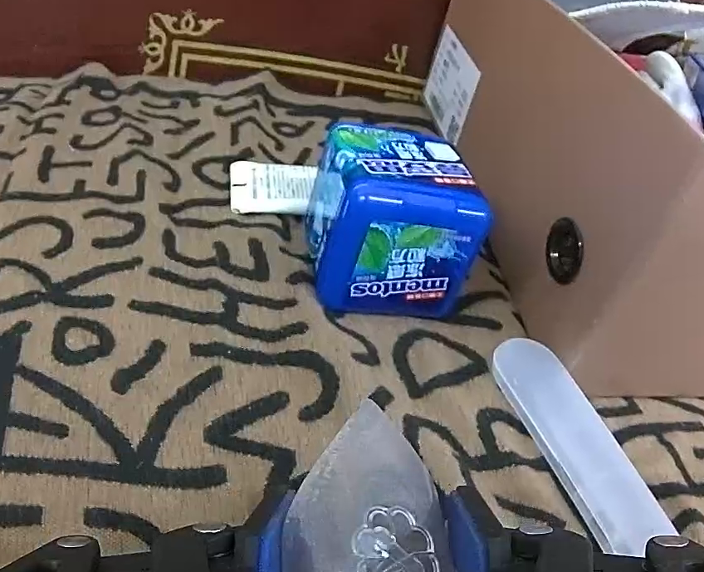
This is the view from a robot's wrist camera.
What depth does the camera see the point at (470,243) at?
(a) 39.6 centimetres (b) 71.7 centimetres (c) 12.0 centimetres (d) 21.8 centimetres
Answer: (d) 21.8 centimetres
Can you tell how far the cardboard box near (701,257) is from the camera?
(a) 11.3 centimetres (b) 18.6 centimetres (c) 30.5 centimetres (d) 50.1 centimetres
Answer: (b) 18.6 centimetres
How far is the point at (443,170) from where the picture was taken?
(a) 22.5 centimetres (b) 11.0 centimetres (c) 7.7 centimetres (d) 15.8 centimetres
Answer: (a) 22.5 centimetres
Find the depth of the white tube near (274,187).
(a) 50.1 centimetres (b) 91.8 centimetres (c) 27.3 centimetres (d) 14.9 centimetres
Answer: (c) 27.3 centimetres
